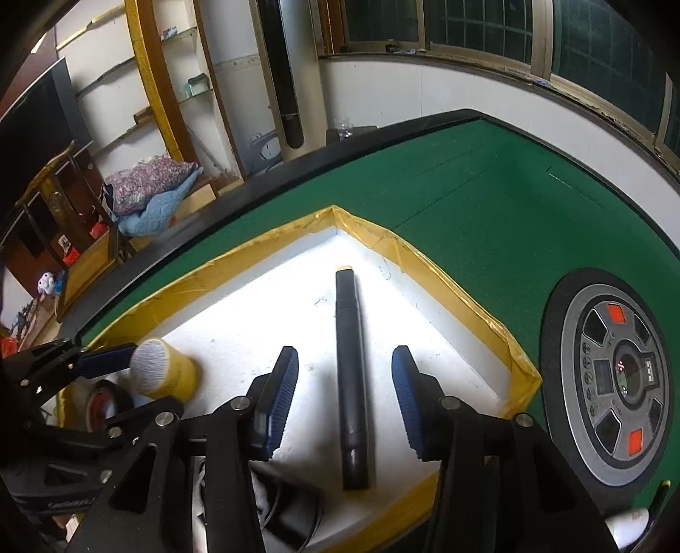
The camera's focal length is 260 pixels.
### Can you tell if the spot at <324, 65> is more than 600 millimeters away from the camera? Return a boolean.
true

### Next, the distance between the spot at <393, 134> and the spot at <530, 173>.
235 millimeters

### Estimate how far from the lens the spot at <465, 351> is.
150 millimeters

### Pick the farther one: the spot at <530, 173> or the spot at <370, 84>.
the spot at <370, 84>

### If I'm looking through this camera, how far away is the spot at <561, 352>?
147 millimeters

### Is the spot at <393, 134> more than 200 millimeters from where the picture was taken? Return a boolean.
true

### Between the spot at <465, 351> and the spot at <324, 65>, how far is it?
1972 millimeters

